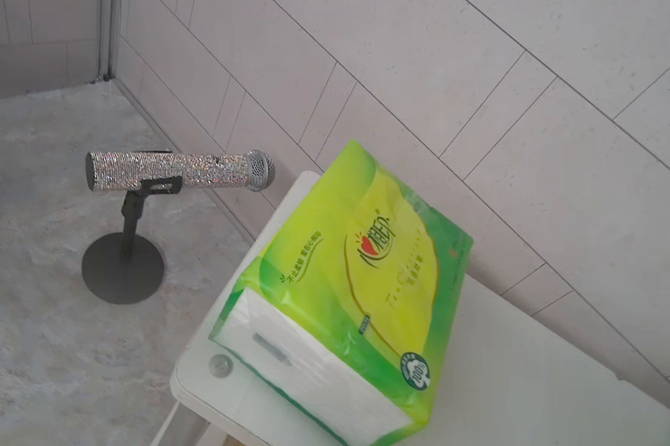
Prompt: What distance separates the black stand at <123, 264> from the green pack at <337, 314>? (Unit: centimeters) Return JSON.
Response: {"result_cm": 51}

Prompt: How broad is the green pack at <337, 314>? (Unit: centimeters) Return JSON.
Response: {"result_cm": 9}

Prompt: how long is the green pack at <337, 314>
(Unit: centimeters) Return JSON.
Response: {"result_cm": 13}

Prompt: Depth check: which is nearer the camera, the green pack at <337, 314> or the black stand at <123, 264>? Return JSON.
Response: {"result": "green pack"}

